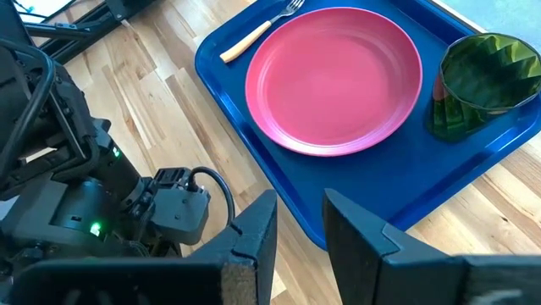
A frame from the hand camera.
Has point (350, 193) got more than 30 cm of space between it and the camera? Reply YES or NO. YES
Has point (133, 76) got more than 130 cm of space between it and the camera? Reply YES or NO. NO
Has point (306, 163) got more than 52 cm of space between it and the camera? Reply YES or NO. NO
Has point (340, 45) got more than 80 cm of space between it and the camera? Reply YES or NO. NO
